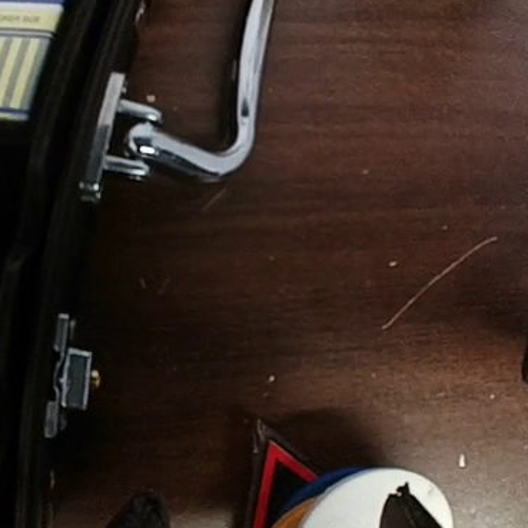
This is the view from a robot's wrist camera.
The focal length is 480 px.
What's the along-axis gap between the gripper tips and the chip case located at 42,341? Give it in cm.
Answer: 1.3cm
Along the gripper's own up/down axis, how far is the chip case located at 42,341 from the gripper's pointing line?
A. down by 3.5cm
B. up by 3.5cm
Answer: B.
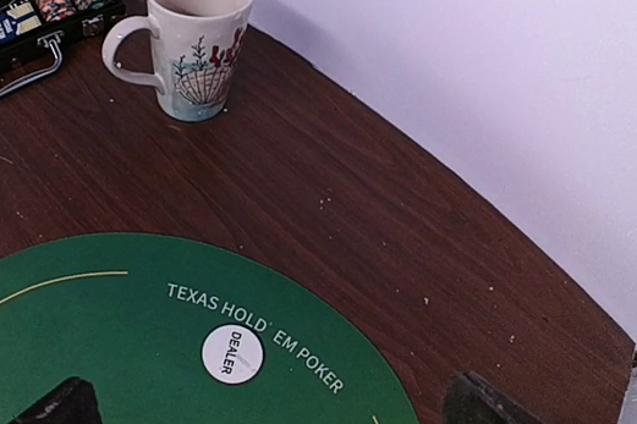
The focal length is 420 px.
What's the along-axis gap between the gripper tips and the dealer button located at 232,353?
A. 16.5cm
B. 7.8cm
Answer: A.
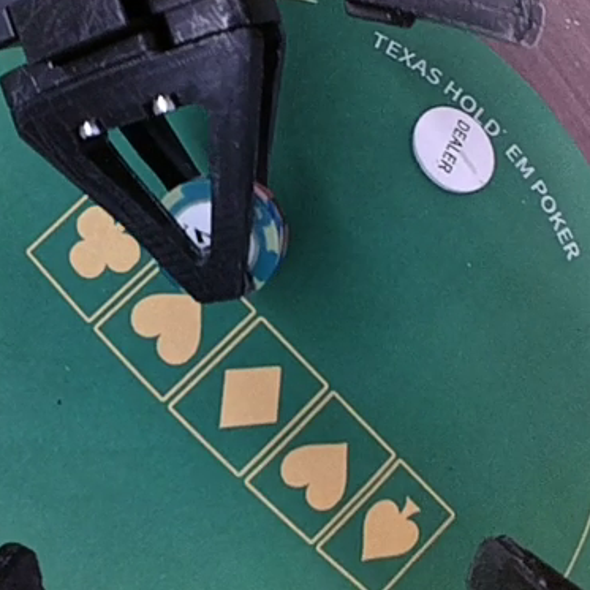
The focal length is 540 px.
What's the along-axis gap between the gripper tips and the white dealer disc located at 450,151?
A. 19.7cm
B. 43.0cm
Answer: A.
